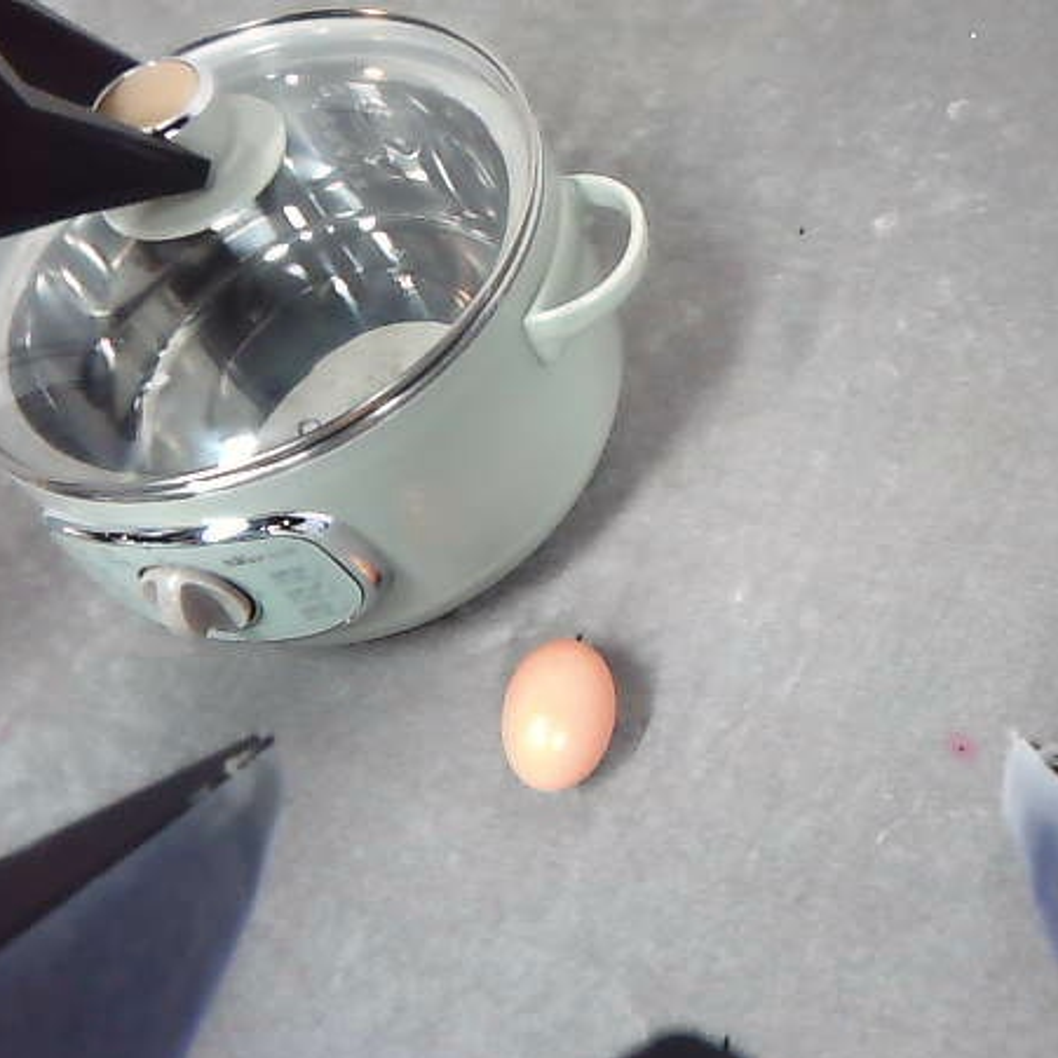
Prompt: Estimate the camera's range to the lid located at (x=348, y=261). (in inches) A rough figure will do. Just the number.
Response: 19

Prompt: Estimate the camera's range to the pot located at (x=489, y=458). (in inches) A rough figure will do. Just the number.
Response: 15

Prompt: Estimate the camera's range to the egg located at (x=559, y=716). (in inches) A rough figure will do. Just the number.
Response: 15

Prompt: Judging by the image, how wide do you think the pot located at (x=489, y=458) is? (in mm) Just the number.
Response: 225

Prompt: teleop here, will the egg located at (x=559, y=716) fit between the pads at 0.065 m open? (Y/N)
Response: Y.

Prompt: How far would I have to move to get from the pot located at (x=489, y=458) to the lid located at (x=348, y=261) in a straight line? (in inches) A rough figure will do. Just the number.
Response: 6

